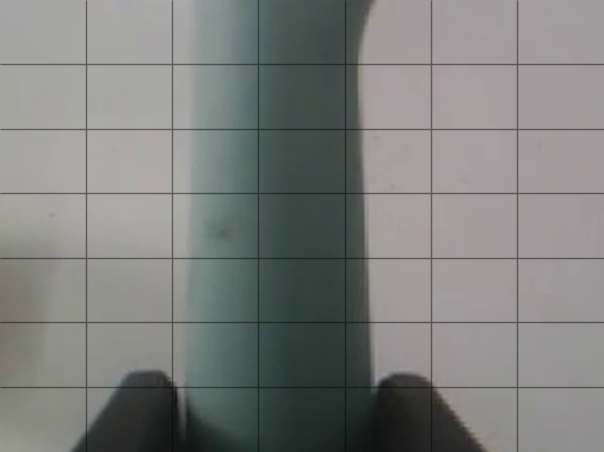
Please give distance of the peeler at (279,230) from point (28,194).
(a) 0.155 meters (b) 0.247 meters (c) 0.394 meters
(b) 0.247 meters
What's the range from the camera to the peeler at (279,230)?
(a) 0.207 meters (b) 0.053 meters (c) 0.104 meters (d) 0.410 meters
(c) 0.104 meters
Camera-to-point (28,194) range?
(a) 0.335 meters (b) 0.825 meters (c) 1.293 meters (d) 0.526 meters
(a) 0.335 meters
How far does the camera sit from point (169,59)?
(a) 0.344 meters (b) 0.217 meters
(a) 0.344 meters
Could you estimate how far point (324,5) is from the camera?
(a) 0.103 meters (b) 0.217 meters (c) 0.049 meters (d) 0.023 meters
(a) 0.103 meters
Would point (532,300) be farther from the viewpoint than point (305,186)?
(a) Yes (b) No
(a) Yes
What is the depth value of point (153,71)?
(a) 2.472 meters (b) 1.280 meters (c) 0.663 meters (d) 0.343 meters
(d) 0.343 meters
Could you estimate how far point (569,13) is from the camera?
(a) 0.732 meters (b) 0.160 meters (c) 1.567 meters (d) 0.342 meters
(d) 0.342 meters
